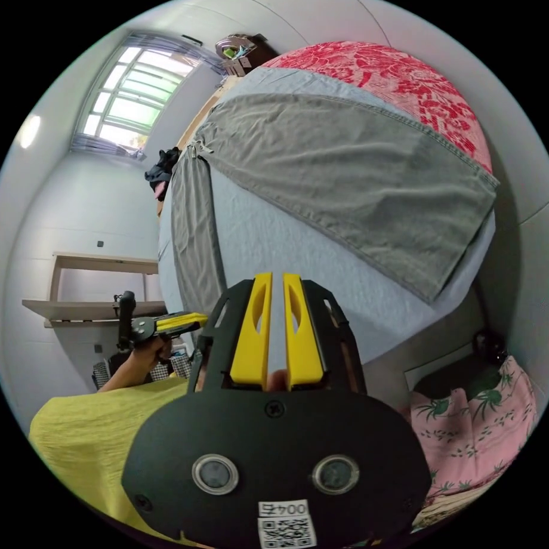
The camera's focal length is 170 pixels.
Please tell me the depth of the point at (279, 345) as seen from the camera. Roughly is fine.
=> Relative to the camera, the point at (279, 345) sits at a depth of 35 cm.
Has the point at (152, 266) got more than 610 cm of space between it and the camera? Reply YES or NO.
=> NO
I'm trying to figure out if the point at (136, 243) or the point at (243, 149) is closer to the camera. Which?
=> When the point at (136, 243) and the point at (243, 149) are compared by distance to the camera, the closer is the point at (243, 149).
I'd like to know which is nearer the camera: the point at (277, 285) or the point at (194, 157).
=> Between the point at (277, 285) and the point at (194, 157), the one closer to the camera is the point at (277, 285).
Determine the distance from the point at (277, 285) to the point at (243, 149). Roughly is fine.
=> Straight-line distance, the point at (277, 285) to the point at (243, 149): 51 cm.
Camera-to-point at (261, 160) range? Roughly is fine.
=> From where the picture was taken, the point at (261, 160) is about 43 cm away.
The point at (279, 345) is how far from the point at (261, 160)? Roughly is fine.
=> The point at (261, 160) and the point at (279, 345) are 51 cm apart.
